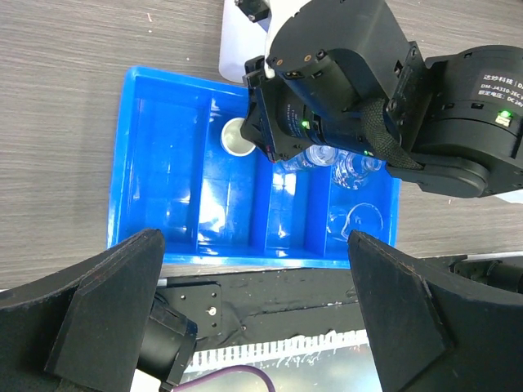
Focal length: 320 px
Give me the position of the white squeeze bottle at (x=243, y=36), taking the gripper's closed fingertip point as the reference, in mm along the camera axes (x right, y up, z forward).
-19, 216, 241
